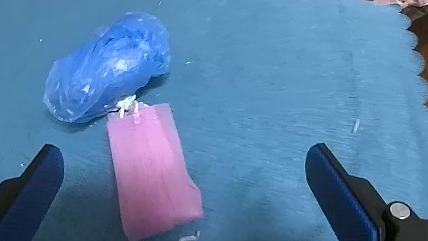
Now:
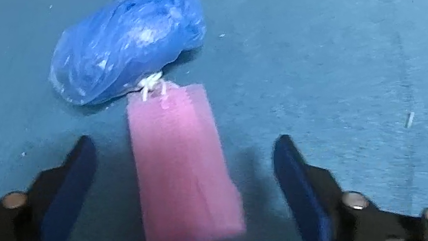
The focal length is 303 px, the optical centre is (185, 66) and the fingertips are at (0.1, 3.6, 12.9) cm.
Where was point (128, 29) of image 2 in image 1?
[106, 60]
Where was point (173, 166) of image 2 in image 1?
[143, 169]
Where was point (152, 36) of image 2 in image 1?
[126, 65]
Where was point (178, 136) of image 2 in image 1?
[147, 145]
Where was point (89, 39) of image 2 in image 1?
[75, 69]
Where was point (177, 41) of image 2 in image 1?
[146, 68]
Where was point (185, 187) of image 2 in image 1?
[153, 185]
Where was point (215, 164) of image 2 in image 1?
[177, 167]
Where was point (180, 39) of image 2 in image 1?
[149, 67]
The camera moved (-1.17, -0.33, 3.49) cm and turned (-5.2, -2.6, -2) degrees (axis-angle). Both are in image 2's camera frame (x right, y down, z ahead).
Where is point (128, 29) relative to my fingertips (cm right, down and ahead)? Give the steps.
Same point in image 1: (106, 60)
Lens distortion: small
Without the rotation = (106, 60) rotated by (5.2, 2.6, 2) degrees = (121, 30)
Parallax in x = 121 - 128 = -7 px, too small to triangulate
Depth ≈ 15.1 cm
Right of the camera = (x - centre x) * depth / focal length = (128 - 185) * 15.1 / 303 = -2.8 cm
Down from the camera = (y - centre y) * depth / focal length = (29 - 66) * 15.1 / 303 = -1.8 cm
From the fingertips = (right, down, depth) - fingertips = (-2.8, -1.8, 15.1) - (0.1, 3.6, 12.9) = (-2.9, -5.4, 2.2) cm
Between the fingers? no
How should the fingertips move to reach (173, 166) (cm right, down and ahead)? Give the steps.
Same point in image 1: (143, 169)
Lens distortion: small
Without the rotation = (143, 169) rotated by (5.2, 2.6, 2) degrees = (155, 137)
Parallax in y = 137 - 166 = -29 px
Pixels from centre = 137 - 66 = 71 px
Depth = (focal length * move down - pixels from centre * move ahead) / parallax = (303 * (-0.33) - 71 * 3.49) / (-29) = (-99.99 - 247.79) / (-29) = -347.78 / (-29) = 12.0 cm
Right of the camera = (x - centre x) * depth / focal length = (173 - 185) * 12.0 / 303 = -0.5 cm
Down from the camera = (y - centre y) * depth / focal length = (166 - 66) * 12.0 / 303 = 4.0 cm
From the fingertips = (right, down, depth) - fingertips = (-0.5, 4.0, 12.0) - (0.1, 3.6, 12.9) = (-0.6, 0.4, -0.9) cm
Between the fingers? yes
